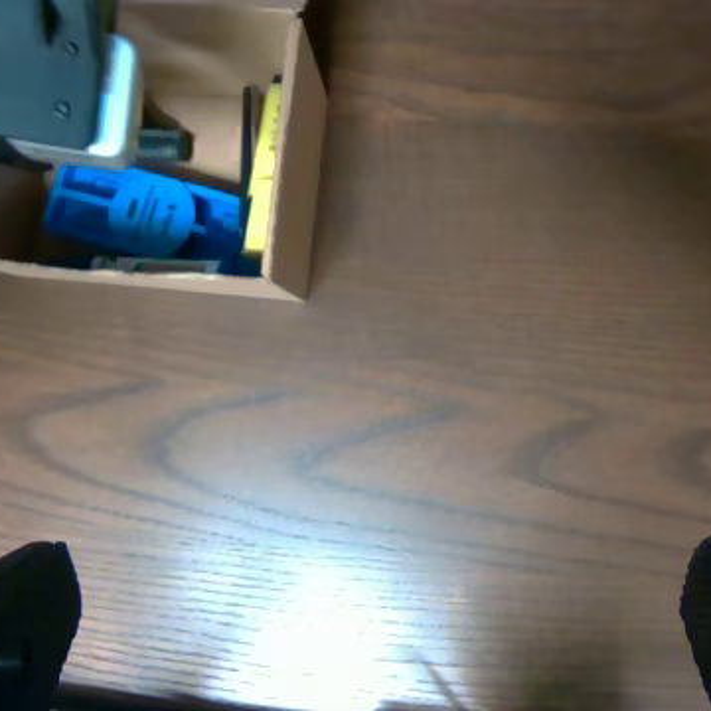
Right now, the box at (216, 48) is 343 millimetres from the gripper tips.
